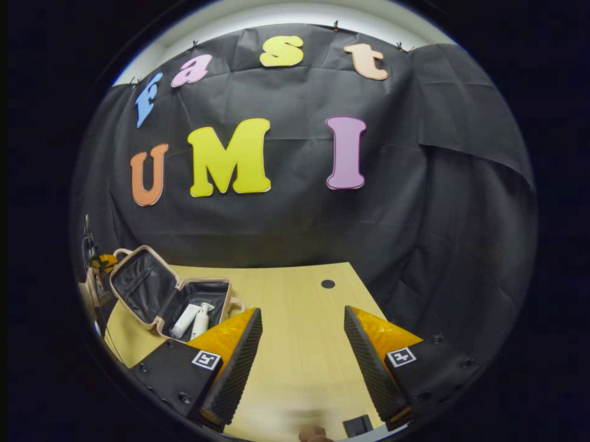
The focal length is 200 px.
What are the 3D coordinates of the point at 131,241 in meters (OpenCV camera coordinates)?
(-0.842, 0.091, 0.775)

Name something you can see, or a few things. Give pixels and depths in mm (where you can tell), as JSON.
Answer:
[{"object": "light wooden table", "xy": [289, 344], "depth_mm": 472}, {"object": "small beige suitcase", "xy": [167, 294]}]

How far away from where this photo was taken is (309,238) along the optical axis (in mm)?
851

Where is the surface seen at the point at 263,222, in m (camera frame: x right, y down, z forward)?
(-0.126, 0.005, 0.803)

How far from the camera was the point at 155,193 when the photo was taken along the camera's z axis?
27.94 inches

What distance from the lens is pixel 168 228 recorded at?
0.77m

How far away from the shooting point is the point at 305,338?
19.43 inches

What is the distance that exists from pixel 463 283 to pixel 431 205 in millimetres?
466

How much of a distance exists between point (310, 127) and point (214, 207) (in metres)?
0.51

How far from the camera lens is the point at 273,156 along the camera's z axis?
2.391ft

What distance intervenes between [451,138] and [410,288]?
3.065ft

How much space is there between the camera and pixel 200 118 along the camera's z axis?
64.3cm

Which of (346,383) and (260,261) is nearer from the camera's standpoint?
(346,383)

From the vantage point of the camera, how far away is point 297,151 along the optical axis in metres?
0.73

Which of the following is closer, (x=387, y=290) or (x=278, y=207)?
(x=278, y=207)

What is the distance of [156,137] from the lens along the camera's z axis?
2.034ft

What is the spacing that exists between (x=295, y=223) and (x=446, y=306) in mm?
900

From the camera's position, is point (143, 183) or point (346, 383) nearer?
point (346, 383)
